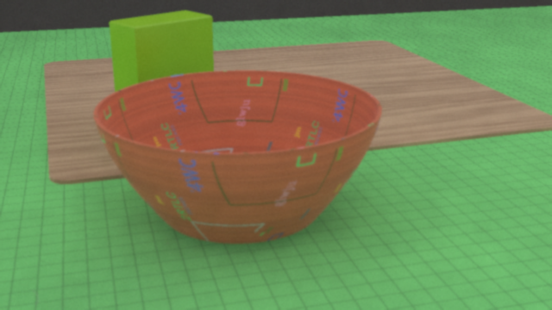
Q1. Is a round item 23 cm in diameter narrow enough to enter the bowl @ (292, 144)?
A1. no

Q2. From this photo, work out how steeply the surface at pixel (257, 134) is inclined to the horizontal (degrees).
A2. 59

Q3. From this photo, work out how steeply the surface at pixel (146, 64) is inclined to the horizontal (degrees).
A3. 90

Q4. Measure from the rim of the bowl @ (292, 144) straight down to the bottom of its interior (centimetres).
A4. 4

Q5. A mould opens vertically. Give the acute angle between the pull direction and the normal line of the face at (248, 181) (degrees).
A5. 70

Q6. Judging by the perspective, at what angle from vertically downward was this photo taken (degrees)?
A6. 69

